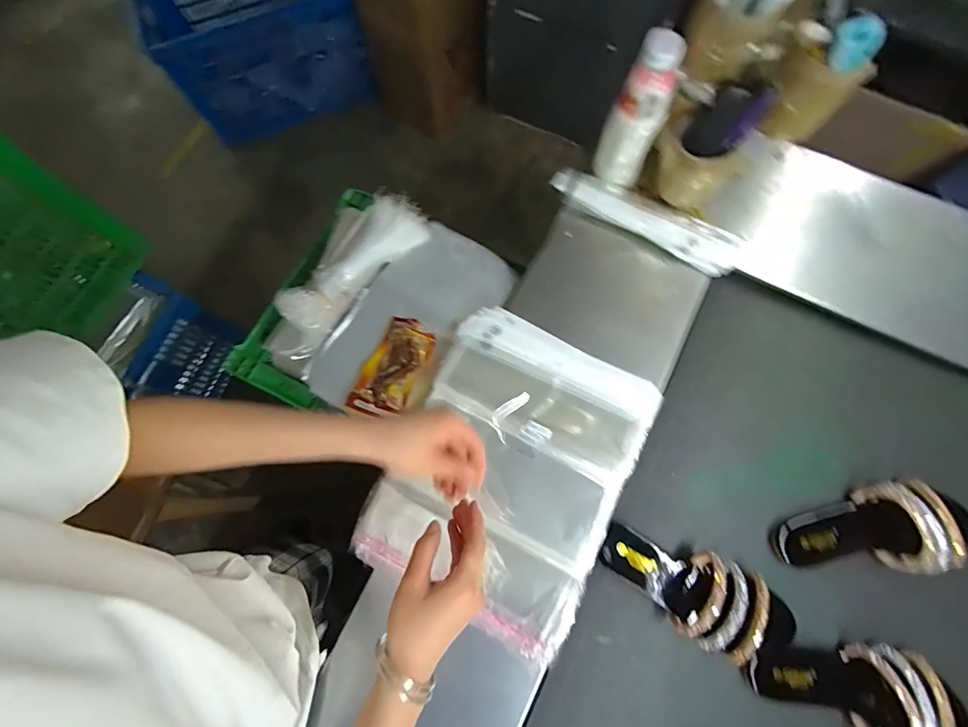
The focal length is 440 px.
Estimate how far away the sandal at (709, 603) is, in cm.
52.7
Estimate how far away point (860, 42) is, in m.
0.411
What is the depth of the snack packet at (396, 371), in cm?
62.3
